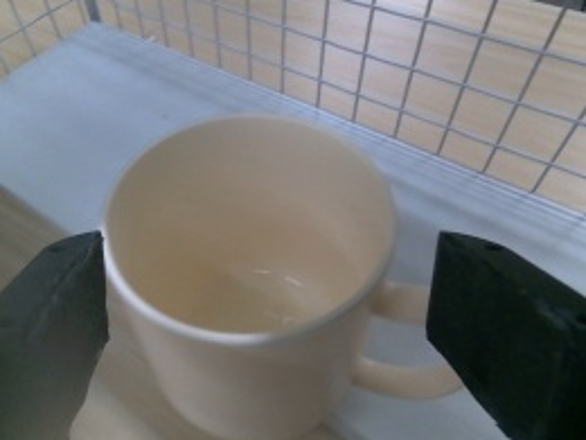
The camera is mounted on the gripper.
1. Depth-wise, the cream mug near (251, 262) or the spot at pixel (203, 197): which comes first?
the spot at pixel (203, 197)
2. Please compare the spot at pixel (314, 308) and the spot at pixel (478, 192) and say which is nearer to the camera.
the spot at pixel (314, 308)
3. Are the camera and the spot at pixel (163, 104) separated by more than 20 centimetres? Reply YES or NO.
YES
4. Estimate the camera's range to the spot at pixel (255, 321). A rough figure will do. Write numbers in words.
twenty centimetres
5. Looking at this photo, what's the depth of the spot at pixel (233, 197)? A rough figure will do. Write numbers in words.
eighteen centimetres
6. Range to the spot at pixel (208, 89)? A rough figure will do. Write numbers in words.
thirty-two centimetres
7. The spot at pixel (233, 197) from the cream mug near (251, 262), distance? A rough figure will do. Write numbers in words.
four centimetres
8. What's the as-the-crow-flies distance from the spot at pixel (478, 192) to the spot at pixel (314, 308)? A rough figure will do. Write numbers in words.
eleven centimetres
